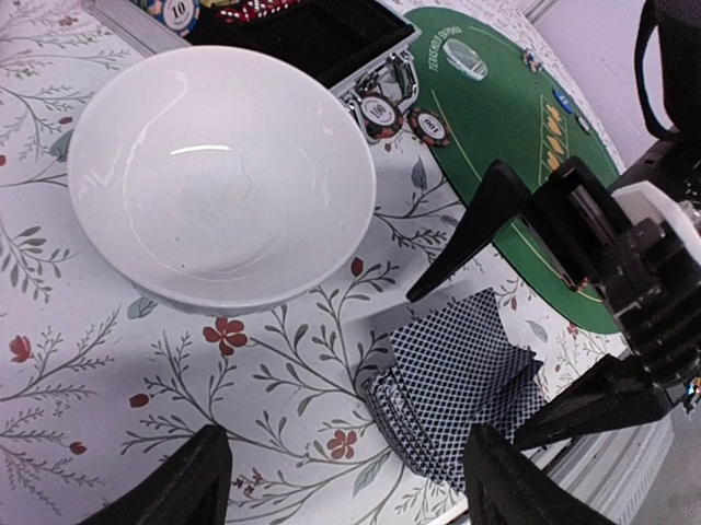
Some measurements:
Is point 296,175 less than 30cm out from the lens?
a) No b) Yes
b
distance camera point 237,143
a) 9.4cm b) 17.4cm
b
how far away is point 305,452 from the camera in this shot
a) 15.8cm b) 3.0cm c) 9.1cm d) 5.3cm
a
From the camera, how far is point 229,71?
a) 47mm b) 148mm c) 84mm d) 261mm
b
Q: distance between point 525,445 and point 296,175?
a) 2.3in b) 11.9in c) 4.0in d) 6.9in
d
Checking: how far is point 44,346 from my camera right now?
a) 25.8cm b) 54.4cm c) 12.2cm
c
